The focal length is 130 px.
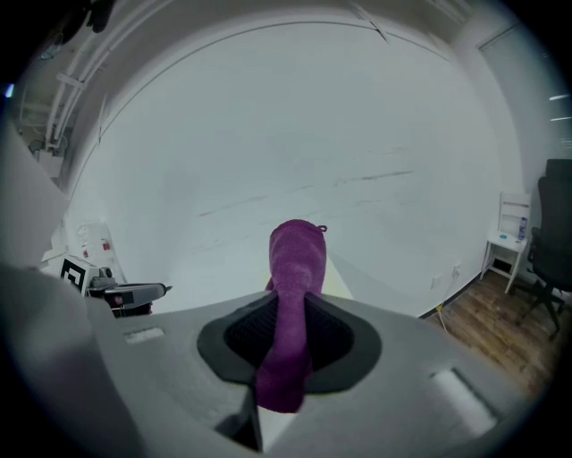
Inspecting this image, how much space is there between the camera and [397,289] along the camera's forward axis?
1.951 ft

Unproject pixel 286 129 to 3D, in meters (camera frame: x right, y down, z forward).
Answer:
(0.000, -0.402, 0.488)

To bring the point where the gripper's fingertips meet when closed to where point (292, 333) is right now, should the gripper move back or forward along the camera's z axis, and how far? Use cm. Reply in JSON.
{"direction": "back", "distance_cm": 1.8}

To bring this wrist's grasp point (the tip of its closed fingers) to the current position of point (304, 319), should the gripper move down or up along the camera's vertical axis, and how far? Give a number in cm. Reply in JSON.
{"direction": "down", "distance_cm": 2.1}

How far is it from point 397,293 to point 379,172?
2.219 feet

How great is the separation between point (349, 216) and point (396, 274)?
436 mm

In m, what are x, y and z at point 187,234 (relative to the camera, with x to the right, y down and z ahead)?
(-0.503, 0.043, 0.594)

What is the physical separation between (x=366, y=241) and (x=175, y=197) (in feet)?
3.111

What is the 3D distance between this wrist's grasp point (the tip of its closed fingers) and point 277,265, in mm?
21

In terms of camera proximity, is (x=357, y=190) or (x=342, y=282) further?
(x=357, y=190)

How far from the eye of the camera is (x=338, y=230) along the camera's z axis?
55.3 cm

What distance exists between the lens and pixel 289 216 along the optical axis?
55.3 centimetres

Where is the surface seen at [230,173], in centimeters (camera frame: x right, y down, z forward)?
(-24.1, -22.9, 53.1)

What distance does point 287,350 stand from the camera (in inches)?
3.21

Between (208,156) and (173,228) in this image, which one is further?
(173,228)

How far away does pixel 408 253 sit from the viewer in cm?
55.5

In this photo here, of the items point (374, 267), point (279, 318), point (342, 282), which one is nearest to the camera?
point (279, 318)

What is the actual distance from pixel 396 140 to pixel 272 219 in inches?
27.16

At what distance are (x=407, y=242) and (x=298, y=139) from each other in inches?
28.42

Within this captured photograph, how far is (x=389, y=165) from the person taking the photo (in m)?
0.488

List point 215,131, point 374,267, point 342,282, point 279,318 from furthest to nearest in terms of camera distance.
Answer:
point 374,267
point 215,131
point 342,282
point 279,318

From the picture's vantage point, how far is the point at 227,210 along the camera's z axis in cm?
56.2

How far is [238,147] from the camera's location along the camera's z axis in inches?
20.07

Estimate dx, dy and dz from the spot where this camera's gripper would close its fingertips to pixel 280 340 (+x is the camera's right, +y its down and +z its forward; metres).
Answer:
(0.002, 0.036, -0.020)

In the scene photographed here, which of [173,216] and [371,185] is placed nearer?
[371,185]

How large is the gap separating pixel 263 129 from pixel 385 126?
56.0cm

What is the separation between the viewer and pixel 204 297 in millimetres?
464
